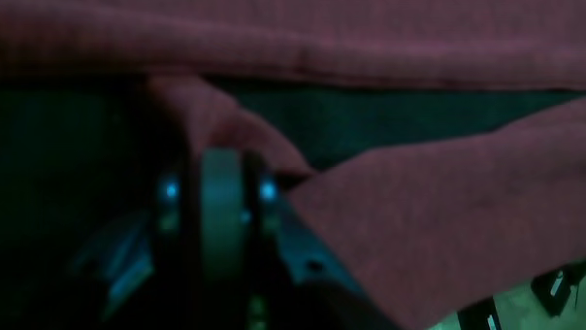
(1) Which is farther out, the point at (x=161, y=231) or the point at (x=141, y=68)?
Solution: point at (x=141, y=68)
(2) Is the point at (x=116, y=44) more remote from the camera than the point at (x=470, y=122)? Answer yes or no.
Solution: No
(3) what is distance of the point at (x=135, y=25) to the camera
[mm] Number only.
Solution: 123
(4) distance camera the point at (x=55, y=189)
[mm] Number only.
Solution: 112
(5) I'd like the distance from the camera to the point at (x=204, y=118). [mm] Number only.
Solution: 123
